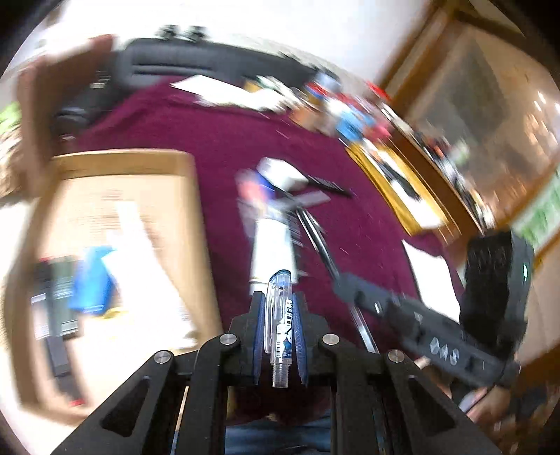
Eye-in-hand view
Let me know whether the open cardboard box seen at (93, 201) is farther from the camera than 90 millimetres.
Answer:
Yes.
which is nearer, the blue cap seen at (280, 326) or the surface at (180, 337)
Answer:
The blue cap seen at (280, 326).
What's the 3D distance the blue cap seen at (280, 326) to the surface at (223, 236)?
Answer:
173 millimetres.
